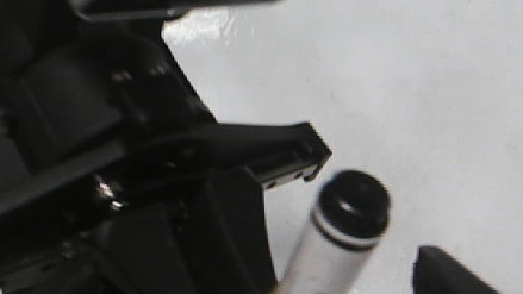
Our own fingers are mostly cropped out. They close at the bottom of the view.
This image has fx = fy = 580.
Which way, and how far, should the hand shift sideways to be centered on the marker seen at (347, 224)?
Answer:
It's 1.5 centimeters to the right.
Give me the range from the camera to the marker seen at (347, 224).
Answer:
Looks like 11.2 centimeters.
